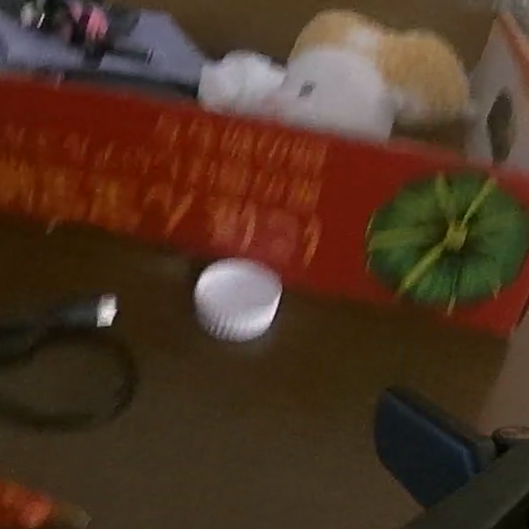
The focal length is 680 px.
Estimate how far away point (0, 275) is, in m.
0.266
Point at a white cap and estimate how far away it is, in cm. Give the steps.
Position in the image: (237, 295)
Edge pixels: (195, 290), (277, 311)
Size in pixels = sqrt((277 - 195)^2 + (311 - 290)^2) = 85 px
True size: about 3.0 cm
Distance from the camera = focal length * true size / size in pixels = 680 * 3.0 / 85 = 24.0 cm
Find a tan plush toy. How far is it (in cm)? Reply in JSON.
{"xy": [428, 85], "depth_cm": 34.3}
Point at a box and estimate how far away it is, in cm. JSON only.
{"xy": [454, 229], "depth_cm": 21.9}
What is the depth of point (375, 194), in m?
0.221
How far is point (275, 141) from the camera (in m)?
0.223
